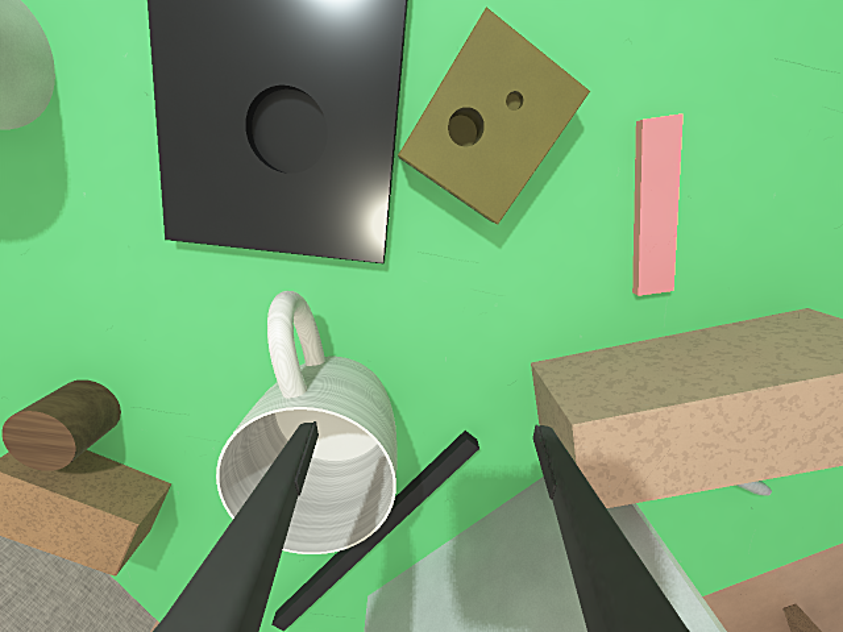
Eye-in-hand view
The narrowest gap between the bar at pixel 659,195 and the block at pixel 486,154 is 3.2 cm.
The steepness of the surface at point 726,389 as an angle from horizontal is 88 deg.
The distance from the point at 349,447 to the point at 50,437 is 14.2 cm.
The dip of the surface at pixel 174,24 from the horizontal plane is 0 deg.
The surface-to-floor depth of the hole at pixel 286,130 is 0.8 cm.
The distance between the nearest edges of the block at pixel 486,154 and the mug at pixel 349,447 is 7.3 cm.
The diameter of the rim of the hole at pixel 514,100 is 0.7 cm.
